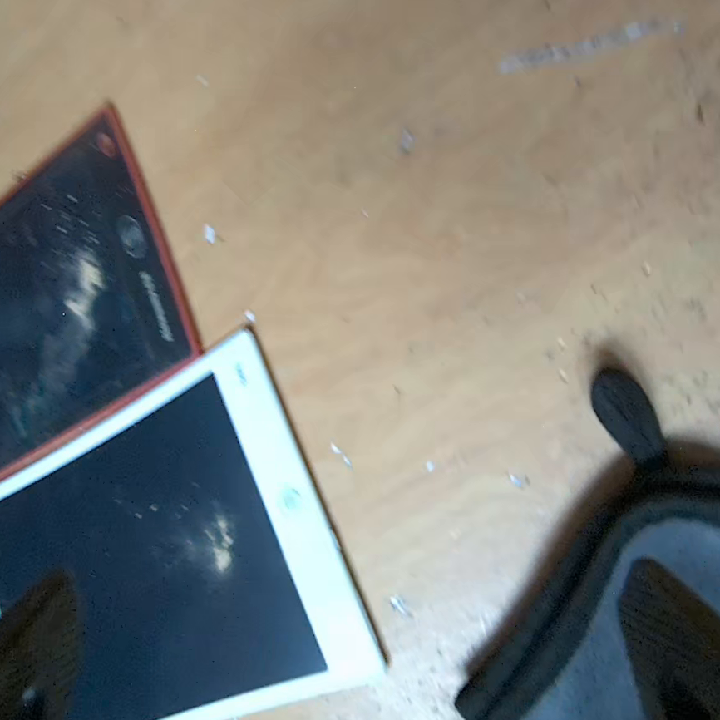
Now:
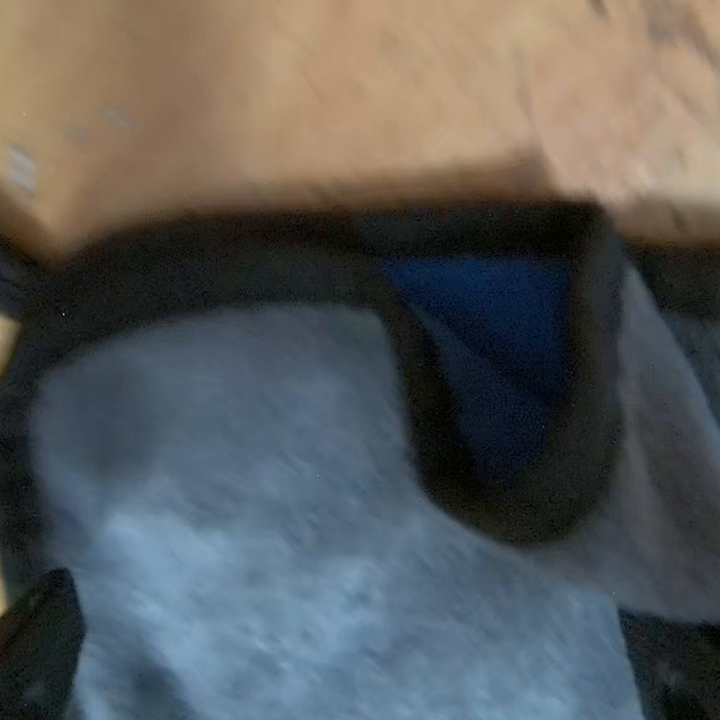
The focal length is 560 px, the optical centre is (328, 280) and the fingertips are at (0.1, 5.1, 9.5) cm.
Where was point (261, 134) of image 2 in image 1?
[525, 144]
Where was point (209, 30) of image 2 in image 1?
[513, 96]
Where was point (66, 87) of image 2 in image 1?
[439, 109]
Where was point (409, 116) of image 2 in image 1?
[598, 148]
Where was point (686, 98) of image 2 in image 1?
out of view
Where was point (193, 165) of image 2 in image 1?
[489, 152]
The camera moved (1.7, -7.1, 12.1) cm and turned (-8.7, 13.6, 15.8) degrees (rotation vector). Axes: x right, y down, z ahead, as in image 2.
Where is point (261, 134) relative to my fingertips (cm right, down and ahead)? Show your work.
Match in image 1: (525, 144)
Lens distortion: small, but non-square pixels can throw off triangulation
Depth ≈ 10.3 cm
Right of the camera ≈ -1.2 cm
Down from the camera ≈ -2.5 cm
From the fingertips = (right, down, depth) - fingertips = (-1.2, -2.5, 10.3) - (0.1, 5.1, 9.5) = (-1.3, -7.6, 0.8) cm
Is that point where the fingertips would close? no
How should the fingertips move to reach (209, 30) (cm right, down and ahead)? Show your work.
Match in image 1: (513, 96)
Lens distortion: small, but non-square pixels can throw off triangulation
Depth ≈ 10.1 cm
Right of the camera ≈ -2.2 cm
Down from the camera ≈ -4.2 cm
From the fingertips = (right, down, depth) - fingertips = (-2.2, -4.2, 10.1) - (0.1, 5.1, 9.5) = (-2.3, -9.3, 0.6) cm
Is that point where the fingertips would close? no
